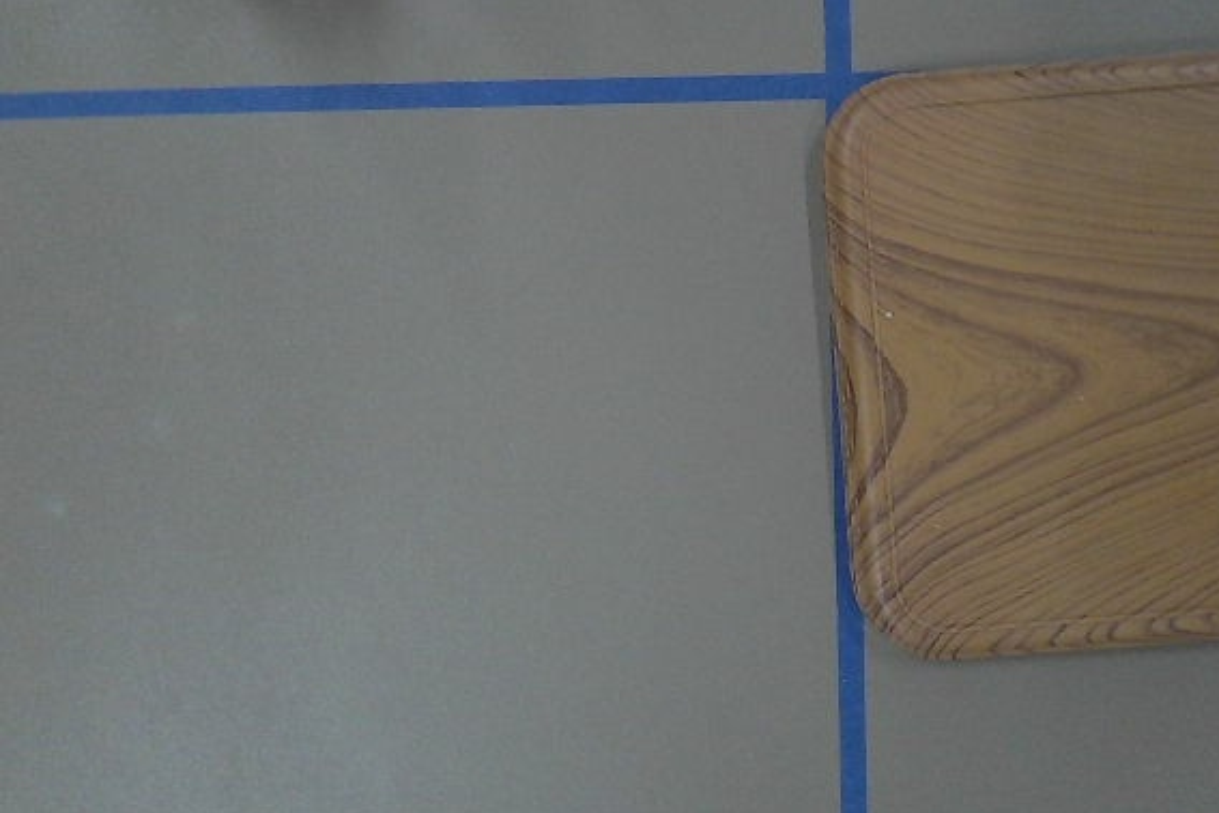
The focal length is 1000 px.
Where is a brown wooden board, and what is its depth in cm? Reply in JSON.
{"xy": [1106, 267], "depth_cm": 36.5}
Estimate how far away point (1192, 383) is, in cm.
36.4
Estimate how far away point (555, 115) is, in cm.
38.2
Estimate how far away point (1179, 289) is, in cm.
36.4
